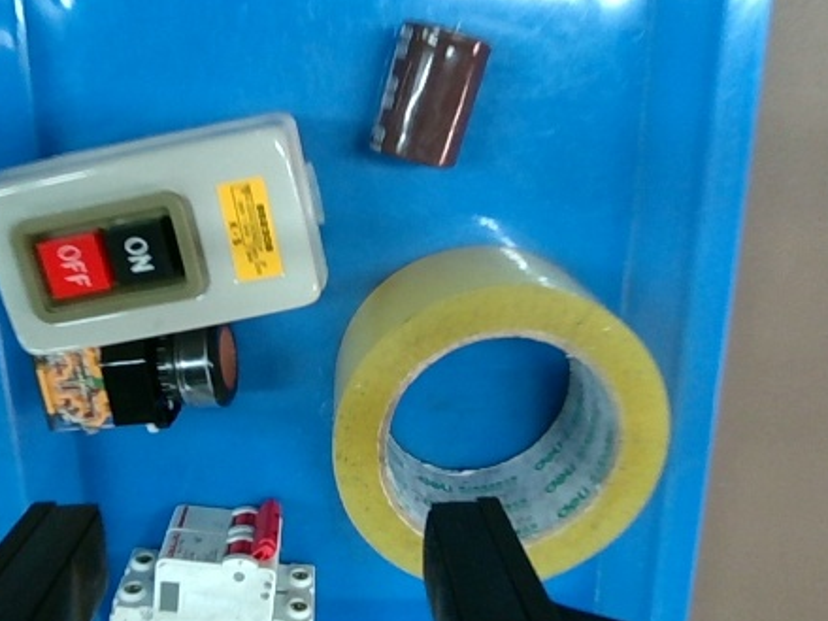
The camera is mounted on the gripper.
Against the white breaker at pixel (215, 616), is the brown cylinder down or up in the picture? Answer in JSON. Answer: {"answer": "up"}
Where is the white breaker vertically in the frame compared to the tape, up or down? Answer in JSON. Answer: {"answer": "down"}
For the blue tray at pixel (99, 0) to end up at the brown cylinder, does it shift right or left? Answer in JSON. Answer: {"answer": "right"}
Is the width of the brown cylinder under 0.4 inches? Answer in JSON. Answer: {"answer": false}
